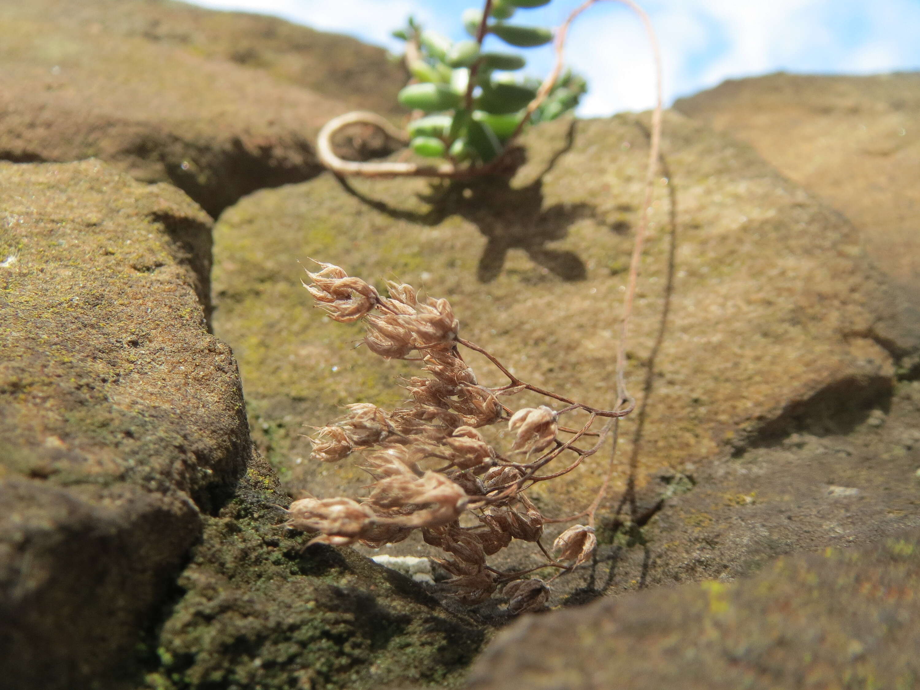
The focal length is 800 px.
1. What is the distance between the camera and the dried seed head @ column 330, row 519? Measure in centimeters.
7.6 centimeters.
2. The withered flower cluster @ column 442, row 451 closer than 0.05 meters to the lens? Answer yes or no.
No.
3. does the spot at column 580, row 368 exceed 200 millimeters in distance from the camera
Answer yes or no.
No.
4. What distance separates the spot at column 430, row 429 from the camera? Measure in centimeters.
8.4 centimeters.
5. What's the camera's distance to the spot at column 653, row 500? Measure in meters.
0.104 meters.
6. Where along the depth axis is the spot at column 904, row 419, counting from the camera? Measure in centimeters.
11.1 centimeters.
